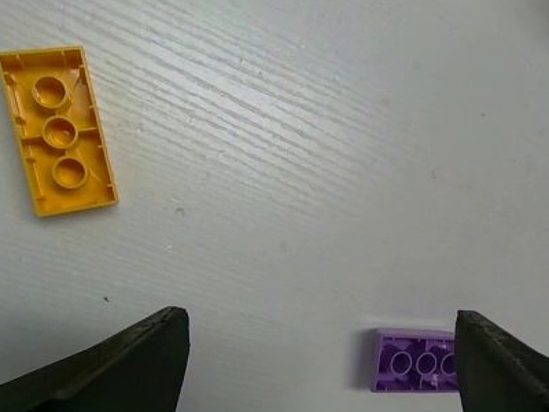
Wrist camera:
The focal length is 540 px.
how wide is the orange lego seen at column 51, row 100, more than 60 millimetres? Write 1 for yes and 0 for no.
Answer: 0
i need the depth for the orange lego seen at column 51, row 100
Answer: Somewhere near 21.5 centimetres.
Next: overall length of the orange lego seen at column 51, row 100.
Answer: 6.3 centimetres.
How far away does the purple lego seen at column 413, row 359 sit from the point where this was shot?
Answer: 29.3 centimetres.
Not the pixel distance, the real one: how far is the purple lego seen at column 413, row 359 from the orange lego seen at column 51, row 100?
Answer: Looks like 21.1 centimetres.
